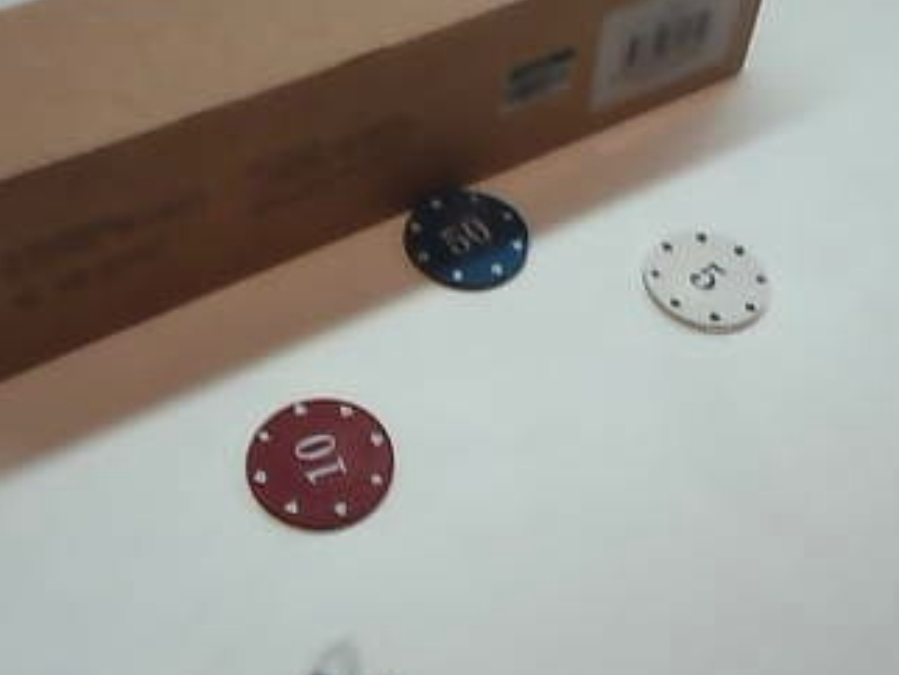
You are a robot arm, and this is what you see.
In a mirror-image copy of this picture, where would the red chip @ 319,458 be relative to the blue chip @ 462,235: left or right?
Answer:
right
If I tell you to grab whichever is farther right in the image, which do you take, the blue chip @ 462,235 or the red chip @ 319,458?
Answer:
the blue chip
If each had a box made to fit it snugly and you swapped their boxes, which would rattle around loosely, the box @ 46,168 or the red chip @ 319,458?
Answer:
the red chip
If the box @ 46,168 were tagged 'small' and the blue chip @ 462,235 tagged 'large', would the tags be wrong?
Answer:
yes
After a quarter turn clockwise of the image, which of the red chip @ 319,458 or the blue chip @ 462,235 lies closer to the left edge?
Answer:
the red chip
